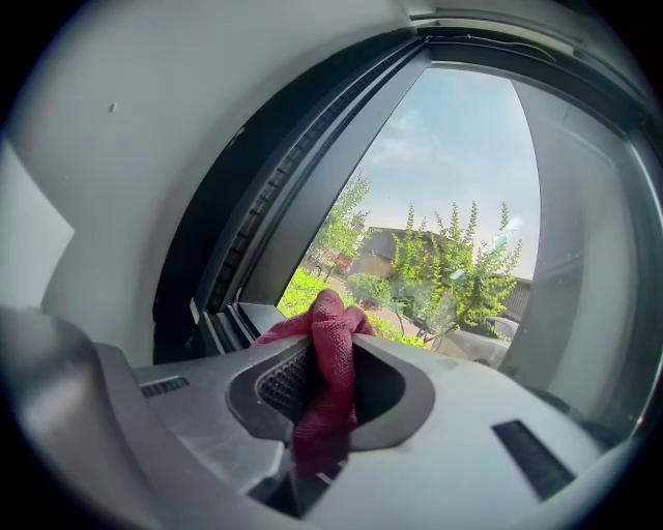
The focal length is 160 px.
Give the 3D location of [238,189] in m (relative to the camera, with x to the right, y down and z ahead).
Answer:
(-0.091, -0.065, 0.125)

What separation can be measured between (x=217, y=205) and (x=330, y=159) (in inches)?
4.92

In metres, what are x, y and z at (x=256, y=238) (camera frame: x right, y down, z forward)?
(-0.070, -0.018, 0.127)

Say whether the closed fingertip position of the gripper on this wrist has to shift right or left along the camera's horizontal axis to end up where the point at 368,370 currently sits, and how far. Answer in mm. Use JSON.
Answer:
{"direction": "right", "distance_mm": 24}

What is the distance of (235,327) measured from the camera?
0.375 ft

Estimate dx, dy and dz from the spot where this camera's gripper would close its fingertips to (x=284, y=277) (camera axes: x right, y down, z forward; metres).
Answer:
(-0.054, -0.031, 0.070)

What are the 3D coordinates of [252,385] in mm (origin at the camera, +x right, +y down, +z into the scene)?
(-31, 47, 45)

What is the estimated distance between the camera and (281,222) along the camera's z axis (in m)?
0.143

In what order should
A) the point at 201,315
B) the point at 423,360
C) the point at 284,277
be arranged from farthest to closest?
the point at 284,277 > the point at 201,315 > the point at 423,360

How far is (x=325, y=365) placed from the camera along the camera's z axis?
0.264 feet

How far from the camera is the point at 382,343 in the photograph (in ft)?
0.279

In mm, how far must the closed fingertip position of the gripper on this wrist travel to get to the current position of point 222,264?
98

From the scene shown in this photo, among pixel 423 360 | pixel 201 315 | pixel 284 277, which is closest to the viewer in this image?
pixel 423 360

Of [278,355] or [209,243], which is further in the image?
[209,243]

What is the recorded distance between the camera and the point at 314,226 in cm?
18.1

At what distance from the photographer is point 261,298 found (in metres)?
0.160

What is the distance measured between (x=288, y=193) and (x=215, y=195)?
0.067 m

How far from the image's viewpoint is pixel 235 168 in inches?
4.61

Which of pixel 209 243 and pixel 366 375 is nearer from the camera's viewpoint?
pixel 366 375

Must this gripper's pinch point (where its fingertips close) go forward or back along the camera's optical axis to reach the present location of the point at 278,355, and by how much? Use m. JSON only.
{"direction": "back", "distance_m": 0.039}

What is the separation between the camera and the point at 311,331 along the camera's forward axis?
9.7 cm

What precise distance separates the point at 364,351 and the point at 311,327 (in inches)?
1.36

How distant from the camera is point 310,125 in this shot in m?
0.115

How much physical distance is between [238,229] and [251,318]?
0.080 metres

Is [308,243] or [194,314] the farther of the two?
[308,243]

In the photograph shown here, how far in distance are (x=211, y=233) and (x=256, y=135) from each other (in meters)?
0.103

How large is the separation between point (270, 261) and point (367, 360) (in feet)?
0.410
